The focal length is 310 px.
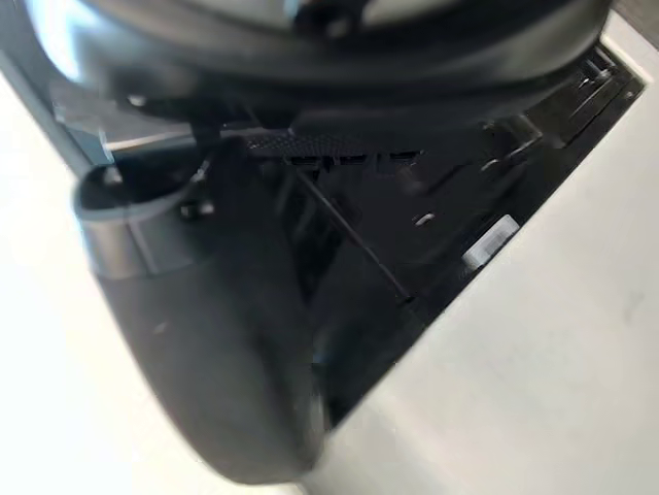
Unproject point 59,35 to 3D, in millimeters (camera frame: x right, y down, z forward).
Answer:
(-39, -30, 42)

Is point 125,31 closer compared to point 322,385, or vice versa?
point 125,31

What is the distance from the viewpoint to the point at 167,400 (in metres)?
0.060

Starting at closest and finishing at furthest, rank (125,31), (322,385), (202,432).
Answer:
(125,31) → (202,432) → (322,385)

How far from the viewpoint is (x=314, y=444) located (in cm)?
8.1

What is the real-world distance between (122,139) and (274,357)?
0.046 meters

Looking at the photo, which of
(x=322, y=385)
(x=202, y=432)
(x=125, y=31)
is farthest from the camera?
(x=322, y=385)

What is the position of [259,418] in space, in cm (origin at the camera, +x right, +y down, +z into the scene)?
(-1.6, 3.5, 6.5)

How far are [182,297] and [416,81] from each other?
0.049m

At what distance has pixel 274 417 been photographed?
0.219 feet

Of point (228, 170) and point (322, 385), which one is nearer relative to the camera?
point (228, 170)

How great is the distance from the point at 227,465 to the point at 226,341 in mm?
39

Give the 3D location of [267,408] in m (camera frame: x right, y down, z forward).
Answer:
(-0.014, 0.032, 0.065)

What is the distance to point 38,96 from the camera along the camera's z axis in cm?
16.8

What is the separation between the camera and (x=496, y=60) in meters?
0.045

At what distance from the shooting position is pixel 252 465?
0.239 feet

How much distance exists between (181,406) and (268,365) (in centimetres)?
1.9

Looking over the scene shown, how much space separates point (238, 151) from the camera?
0.177 feet

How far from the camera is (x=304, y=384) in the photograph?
0.072 metres

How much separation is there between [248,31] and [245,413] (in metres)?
0.066

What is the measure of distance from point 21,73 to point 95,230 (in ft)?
0.673

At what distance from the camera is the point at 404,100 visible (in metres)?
0.050
